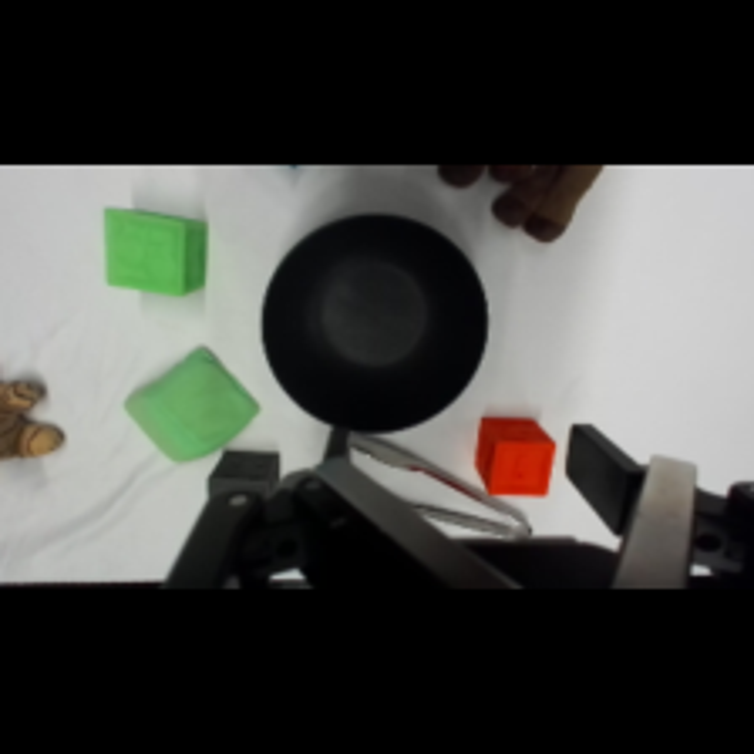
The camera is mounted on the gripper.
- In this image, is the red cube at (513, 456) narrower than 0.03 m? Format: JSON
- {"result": false}
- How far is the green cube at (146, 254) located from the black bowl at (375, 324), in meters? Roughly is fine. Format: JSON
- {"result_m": 0.19}
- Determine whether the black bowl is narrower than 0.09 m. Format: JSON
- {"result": false}
